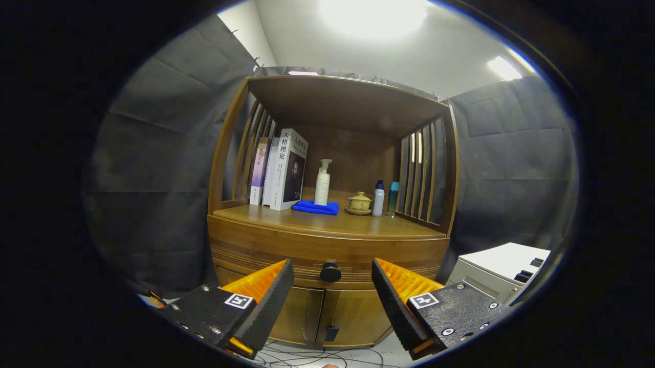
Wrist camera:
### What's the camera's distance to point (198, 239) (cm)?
approximately 70.7 centimetres

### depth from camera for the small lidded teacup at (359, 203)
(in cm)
approximately 51.1 centimetres

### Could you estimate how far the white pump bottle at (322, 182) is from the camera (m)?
approximately 0.528 metres

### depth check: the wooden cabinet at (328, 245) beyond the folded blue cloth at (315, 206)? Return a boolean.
false

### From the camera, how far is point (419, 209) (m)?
approximately 0.452 metres

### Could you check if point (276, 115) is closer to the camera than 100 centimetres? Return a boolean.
true

